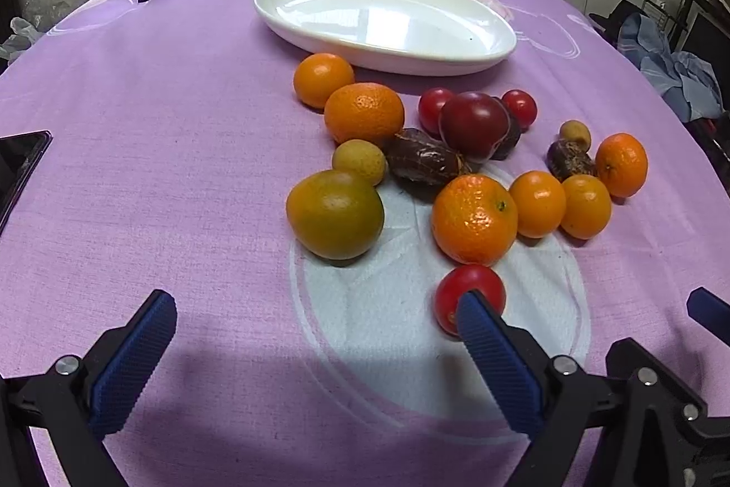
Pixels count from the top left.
Query: Of the yellow-green fruit near (334,212) and the red tomato near (520,103), which has the smaller depth?
Result: yellow-green fruit
Query: What would you say the width of the yellow-green fruit near (334,212) is? [centimetres] Digits only.
Result: 3.8
